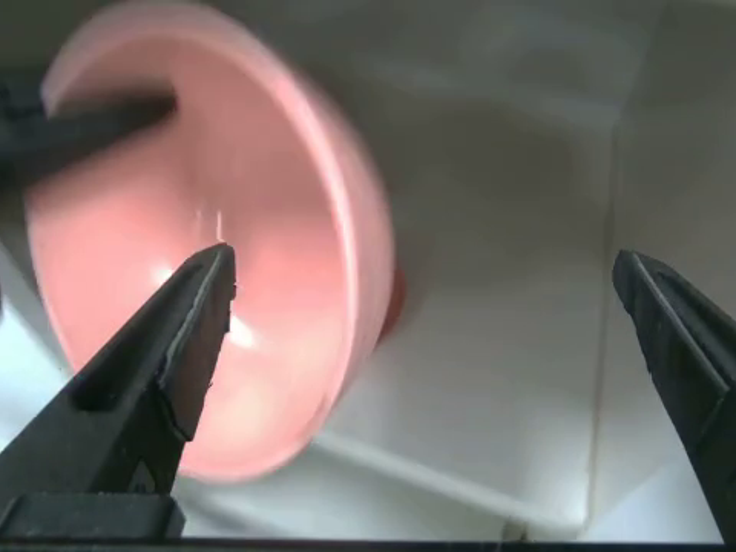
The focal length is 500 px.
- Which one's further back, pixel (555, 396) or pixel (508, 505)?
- Pixel (555, 396)
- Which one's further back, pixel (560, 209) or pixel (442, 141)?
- Pixel (442, 141)
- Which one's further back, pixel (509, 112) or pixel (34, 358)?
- Pixel (509, 112)
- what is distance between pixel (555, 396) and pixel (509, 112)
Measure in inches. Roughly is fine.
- 16in
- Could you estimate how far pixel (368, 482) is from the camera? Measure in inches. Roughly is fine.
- 13in
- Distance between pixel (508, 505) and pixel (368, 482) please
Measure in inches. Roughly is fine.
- 3in
